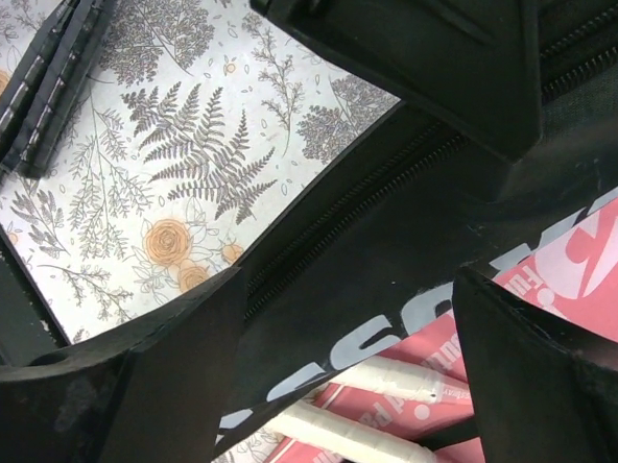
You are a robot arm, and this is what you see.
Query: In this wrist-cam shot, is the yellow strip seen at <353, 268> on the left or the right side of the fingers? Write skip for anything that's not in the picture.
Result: skip
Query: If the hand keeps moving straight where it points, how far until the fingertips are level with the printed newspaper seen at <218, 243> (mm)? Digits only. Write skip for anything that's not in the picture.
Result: skip
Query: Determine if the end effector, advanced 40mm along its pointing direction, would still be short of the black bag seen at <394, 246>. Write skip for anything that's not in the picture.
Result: no
